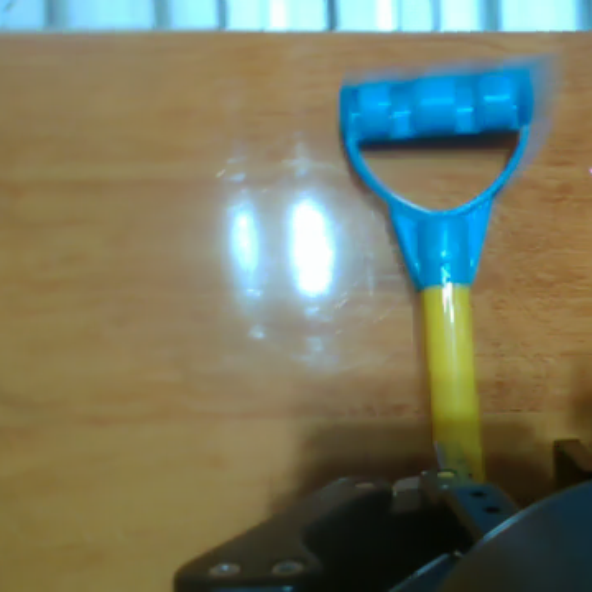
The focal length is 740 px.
Which vertical edge of the frame is the closest one to the yellow shaft, left or right?
a. left b. right
b
Printing this photo line by line beginning at the top, would the yellow shaft start printing earlier than the blue D-shaped handle?
a. yes b. no
b
